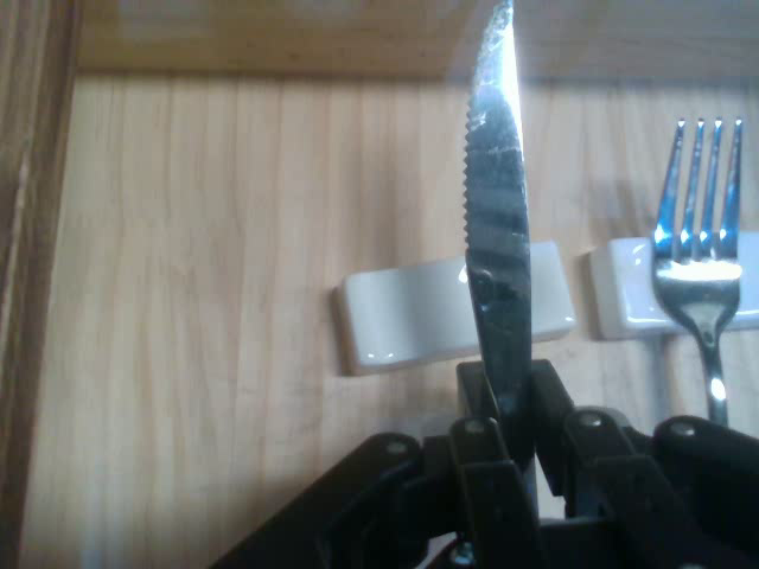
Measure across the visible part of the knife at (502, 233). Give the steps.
Real size ≈ 1.4 cm
Opposite edges: (466, 235), (528, 233)
Apparent size = √((528 - 466)² + (235 - 233)²) = 62 px
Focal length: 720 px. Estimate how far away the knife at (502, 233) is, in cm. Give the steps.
Depth = focal length · real size / apparent size = 720 · 1.4 / 62 = 16.3 cm
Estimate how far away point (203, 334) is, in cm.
24.7
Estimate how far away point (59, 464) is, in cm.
23.3
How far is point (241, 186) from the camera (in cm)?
26.2
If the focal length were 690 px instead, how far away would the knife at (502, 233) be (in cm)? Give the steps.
Depth = focal length · real size / apparent size = 690 · 1.4 / 62 = 15.6 cm
